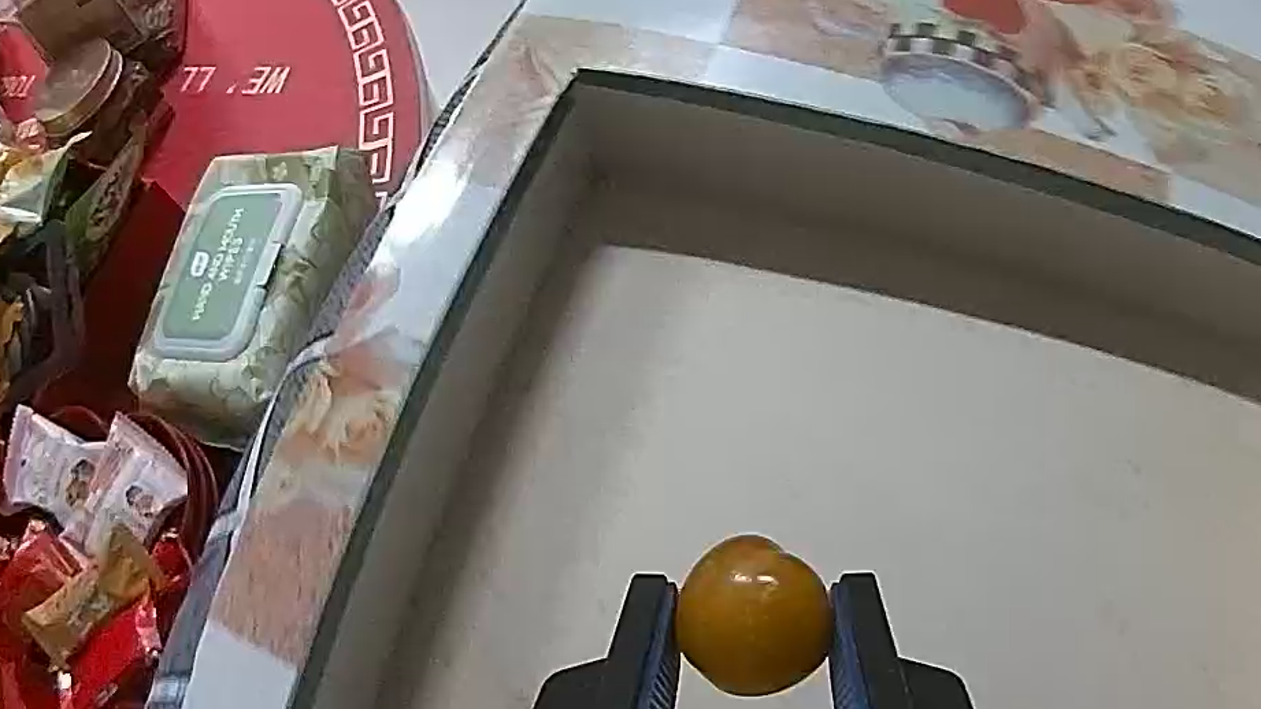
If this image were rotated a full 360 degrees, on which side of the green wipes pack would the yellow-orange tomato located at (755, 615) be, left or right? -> right
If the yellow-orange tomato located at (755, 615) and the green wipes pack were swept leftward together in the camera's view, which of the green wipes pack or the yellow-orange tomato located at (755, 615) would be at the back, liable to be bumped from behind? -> the yellow-orange tomato
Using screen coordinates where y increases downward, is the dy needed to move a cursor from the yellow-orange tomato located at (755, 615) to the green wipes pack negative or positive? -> negative
